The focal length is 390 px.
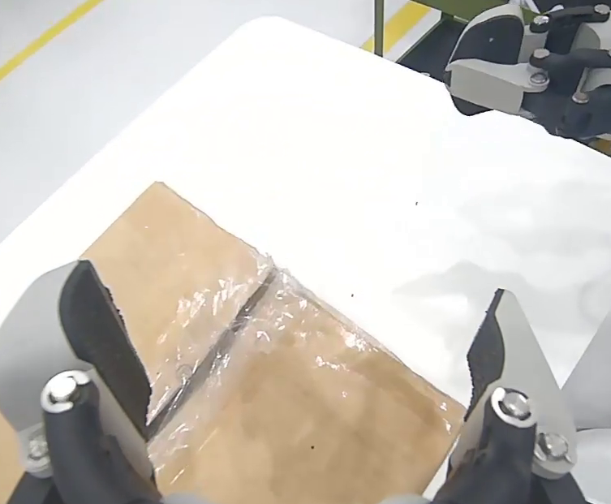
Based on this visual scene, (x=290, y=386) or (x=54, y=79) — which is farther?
(x=54, y=79)

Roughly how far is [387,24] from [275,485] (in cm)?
171.1

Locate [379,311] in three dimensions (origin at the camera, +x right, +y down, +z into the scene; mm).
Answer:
(72, 58, 378)

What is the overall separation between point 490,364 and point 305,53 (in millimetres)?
555

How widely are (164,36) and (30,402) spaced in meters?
2.009

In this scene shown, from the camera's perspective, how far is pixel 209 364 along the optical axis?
0.672ft

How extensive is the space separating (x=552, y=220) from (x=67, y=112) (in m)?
1.807

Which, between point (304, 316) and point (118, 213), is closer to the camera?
point (304, 316)

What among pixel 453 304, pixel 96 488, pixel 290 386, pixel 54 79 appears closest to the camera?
pixel 96 488

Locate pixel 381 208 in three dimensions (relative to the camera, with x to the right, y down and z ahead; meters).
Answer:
(0.083, -0.046, 0.428)

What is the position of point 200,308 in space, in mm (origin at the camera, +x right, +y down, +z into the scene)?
(-60, 32, 219)

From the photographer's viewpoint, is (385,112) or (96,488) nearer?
(96,488)

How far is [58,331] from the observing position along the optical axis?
8.1 cm

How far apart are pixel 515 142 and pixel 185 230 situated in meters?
0.384

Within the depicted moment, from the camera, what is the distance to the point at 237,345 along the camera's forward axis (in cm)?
20.8

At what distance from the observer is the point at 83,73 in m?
1.701

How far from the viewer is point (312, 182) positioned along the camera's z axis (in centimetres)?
45.7

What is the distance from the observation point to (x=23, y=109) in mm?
1649

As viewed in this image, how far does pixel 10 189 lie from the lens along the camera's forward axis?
4.711ft

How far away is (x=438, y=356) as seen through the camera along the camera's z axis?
1.154 ft

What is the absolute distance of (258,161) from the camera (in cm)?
48.3

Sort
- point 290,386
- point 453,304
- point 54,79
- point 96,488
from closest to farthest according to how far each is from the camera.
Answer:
point 96,488 < point 290,386 < point 453,304 < point 54,79

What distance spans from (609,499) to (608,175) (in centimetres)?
43.6
